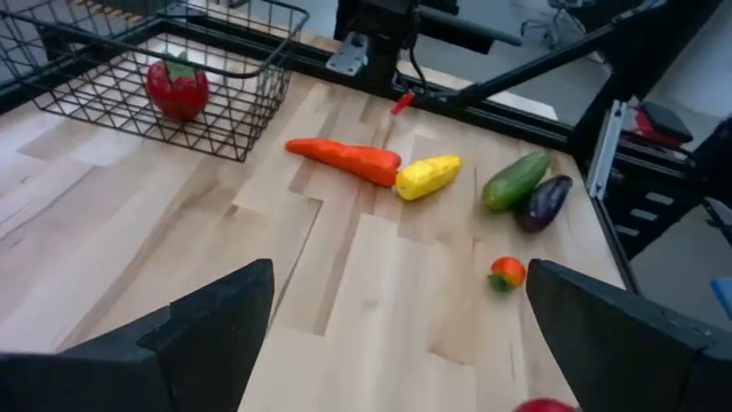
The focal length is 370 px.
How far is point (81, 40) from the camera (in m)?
0.490
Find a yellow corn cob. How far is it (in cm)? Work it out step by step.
Position in the image: (429, 175)
Edges: (423, 160), (434, 192)
Size in the image = sqrt((434 - 423)^2 + (192 - 160)^2) = 34 px
Real size: about 4.1 cm
Distance from the camera = focal length * real size / size in the image = 370 * 4.1 / 34 = 44.6 cm
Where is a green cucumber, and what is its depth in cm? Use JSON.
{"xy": [515, 181], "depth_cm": 46.6}
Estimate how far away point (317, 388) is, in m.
0.274
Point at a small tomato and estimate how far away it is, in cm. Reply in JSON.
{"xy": [506, 272], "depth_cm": 36.6}
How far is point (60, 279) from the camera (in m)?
0.287
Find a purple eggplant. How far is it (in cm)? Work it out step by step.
Position in the image: (548, 199)
Edges: (534, 191), (556, 213)
Size in the image = sqrt((556 - 534)^2 + (213 - 191)^2) = 31 px
Real size: about 3.7 cm
Distance from the camera = focal length * real size / size in the image = 370 * 3.7 / 31 = 44.2 cm
